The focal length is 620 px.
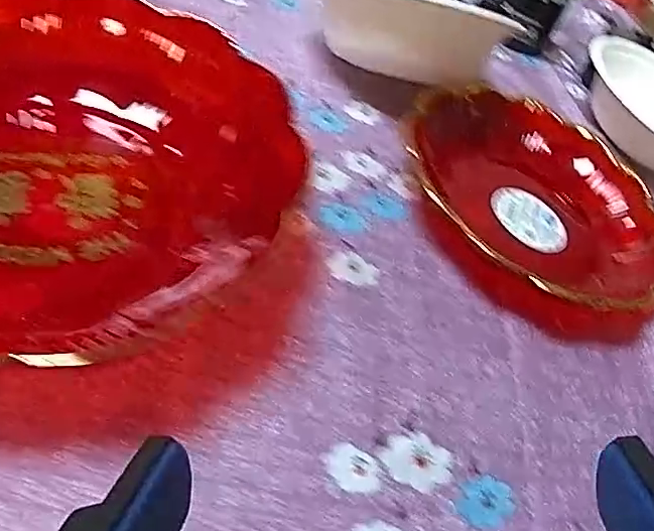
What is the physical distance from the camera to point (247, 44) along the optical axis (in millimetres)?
348

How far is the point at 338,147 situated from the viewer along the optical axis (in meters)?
0.31

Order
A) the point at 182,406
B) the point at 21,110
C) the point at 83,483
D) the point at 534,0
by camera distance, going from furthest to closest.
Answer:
the point at 534,0 → the point at 21,110 → the point at 182,406 → the point at 83,483

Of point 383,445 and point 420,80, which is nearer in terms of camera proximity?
point 383,445

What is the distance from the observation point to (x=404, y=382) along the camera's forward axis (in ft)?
0.75

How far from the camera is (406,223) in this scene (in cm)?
28.9

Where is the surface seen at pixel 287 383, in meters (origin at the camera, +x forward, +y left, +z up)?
(0.215, 0.014, -0.041)

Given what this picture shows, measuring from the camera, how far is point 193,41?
25.8 cm

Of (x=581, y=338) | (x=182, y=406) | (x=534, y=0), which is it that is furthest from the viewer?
(x=534, y=0)

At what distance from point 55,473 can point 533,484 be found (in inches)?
6.58

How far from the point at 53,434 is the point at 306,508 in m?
0.08

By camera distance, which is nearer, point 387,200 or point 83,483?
point 83,483

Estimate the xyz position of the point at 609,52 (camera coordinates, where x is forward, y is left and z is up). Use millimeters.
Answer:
(411, -208, 161)

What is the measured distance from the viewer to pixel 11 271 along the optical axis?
0.20 meters

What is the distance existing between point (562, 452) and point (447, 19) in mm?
213

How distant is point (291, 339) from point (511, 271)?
0.339 ft

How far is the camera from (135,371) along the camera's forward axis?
20.0 centimetres

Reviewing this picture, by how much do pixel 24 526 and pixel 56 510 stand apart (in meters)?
0.01

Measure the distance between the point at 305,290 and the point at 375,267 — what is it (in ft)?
0.12

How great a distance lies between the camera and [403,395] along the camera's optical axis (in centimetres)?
22.6

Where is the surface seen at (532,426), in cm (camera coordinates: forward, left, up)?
(23.2, -8.1, -6.5)

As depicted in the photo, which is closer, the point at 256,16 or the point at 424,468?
the point at 424,468

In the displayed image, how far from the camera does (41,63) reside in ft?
0.83
